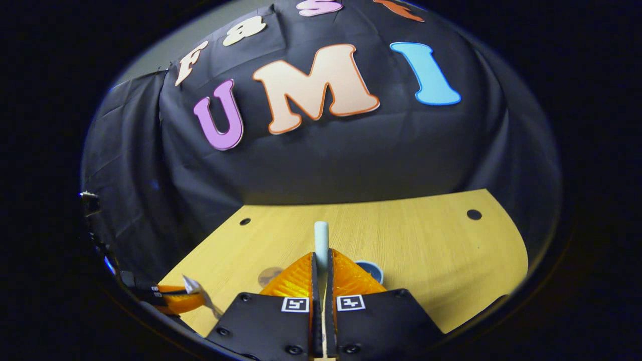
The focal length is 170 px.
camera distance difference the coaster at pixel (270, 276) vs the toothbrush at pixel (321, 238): 0.203 m
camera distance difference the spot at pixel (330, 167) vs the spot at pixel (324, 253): 0.411 m
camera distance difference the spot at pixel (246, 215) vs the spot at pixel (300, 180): 0.097 m
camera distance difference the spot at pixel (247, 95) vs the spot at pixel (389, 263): 0.126 m
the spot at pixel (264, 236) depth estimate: 0.526 m
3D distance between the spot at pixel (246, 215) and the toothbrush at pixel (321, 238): 0.673 m
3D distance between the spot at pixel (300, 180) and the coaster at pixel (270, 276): 0.391 m
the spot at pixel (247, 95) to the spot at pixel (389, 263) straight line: 0.704 m
